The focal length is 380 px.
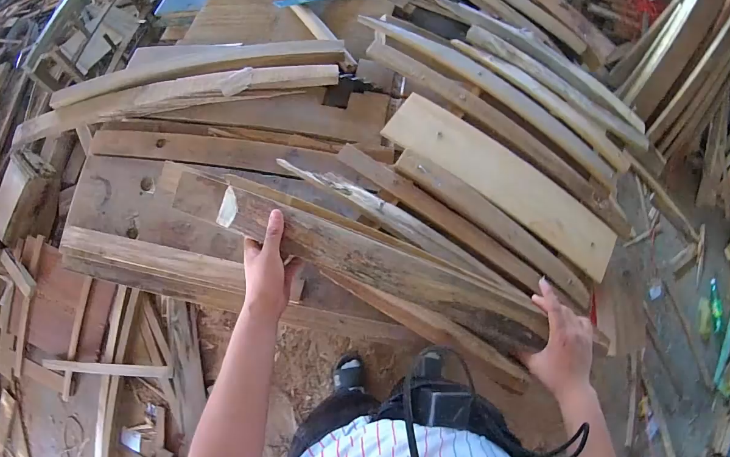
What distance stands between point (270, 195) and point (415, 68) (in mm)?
353

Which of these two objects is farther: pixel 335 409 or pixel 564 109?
pixel 564 109

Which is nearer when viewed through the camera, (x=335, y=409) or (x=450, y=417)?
(x=450, y=417)

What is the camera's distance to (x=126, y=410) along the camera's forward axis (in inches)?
47.63

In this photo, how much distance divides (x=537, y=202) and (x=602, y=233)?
152 millimetres

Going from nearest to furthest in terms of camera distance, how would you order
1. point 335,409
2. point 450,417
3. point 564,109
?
point 450,417
point 335,409
point 564,109

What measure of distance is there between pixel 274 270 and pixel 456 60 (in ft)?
1.75

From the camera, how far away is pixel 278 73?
0.62 meters

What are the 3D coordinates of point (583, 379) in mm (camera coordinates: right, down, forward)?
(312, 198, 433)

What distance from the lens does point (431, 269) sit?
49.1 cm

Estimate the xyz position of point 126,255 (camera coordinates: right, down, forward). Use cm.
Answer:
(-41.0, 3.2, 55.5)

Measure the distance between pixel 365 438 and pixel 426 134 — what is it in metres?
0.47

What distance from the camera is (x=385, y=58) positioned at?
2.125ft

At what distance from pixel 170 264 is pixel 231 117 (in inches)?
11.06

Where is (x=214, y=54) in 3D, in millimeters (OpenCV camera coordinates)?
(-297, -368, 668)

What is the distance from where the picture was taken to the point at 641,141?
656 mm

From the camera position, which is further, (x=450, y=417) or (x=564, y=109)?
(x=564, y=109)

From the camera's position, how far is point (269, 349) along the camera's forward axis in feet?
1.45

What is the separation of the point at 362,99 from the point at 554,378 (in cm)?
55.6

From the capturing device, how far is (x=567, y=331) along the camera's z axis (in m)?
0.46

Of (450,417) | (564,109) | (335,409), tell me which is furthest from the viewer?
(564,109)

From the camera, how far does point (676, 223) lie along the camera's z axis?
169.7 centimetres

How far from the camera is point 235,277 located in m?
0.58
